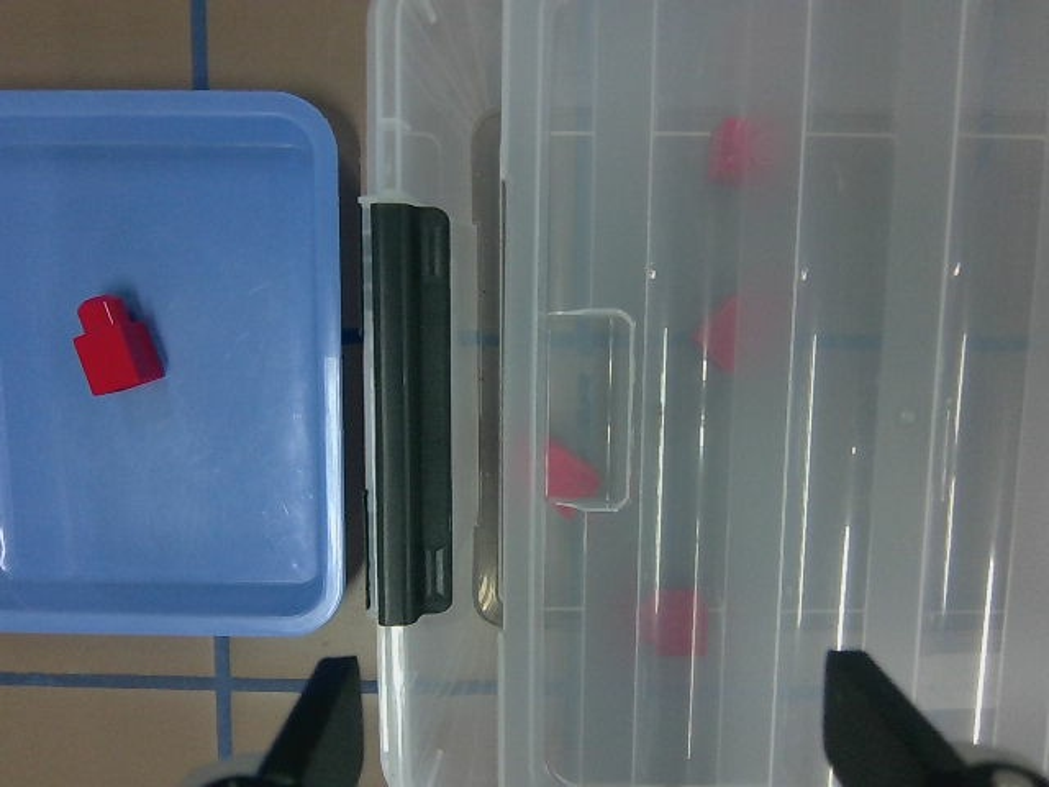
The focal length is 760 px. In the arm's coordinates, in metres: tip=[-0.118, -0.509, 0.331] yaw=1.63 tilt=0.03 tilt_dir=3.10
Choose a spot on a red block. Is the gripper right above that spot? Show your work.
Red block: at (115, 348)
Where the gripper would land: (550, 445)
Gap right in the picture ≈ -0.262 m
Gap up in the picture ≈ 0.070 m
Picture right, in the arm's axes = (cos(yaw), sin(yaw)) = (cos(1.63), sin(1.63)) = (-0.059, 0.998)
Picture up, in the arm's axes = (-sin(yaw), cos(yaw)) = (-0.998, -0.059)
Move = gap right * picture right + gap up * picture up = -0.262 * (-0.059, 0.998) + 0.070 * (-0.998, -0.059) = (-0.054, -0.266) m
New position = tip + move = (-0.118, -0.509) + (-0.054, -0.266) = (-0.172, -0.775) m
Distance to move = sqrt((-0.054)^2 + (-0.266)^2) = 0.271 m
Lined up (within 0.02 m)? 0.271 >= 0.02, so no
